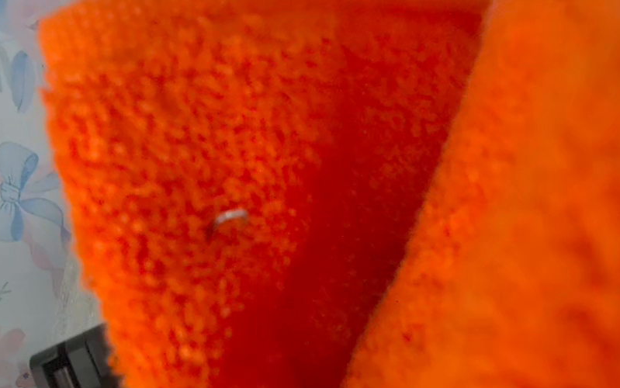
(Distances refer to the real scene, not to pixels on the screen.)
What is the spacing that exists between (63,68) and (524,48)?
57 mm

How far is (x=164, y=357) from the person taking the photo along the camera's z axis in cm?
6.7

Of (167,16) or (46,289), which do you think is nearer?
(167,16)

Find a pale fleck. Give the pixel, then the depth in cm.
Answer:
(225, 220), 6.8 cm

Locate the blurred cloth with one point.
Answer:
(509, 252)

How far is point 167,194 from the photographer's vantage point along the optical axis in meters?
0.067

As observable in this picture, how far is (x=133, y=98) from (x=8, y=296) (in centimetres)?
89.1

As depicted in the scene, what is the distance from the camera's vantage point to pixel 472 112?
6.6cm

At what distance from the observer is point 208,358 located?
0.219 feet

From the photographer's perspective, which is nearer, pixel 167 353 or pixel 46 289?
pixel 167 353

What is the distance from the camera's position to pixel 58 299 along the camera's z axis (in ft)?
2.799

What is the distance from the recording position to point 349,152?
0.245 feet

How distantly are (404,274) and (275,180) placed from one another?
0.021 m

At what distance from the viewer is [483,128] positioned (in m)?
0.063

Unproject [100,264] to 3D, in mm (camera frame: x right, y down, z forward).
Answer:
(-27, 9, 69)

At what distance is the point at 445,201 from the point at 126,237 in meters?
0.041

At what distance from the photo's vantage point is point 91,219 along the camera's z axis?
6.9 cm

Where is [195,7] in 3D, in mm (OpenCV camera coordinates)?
(-15, -22, 71)
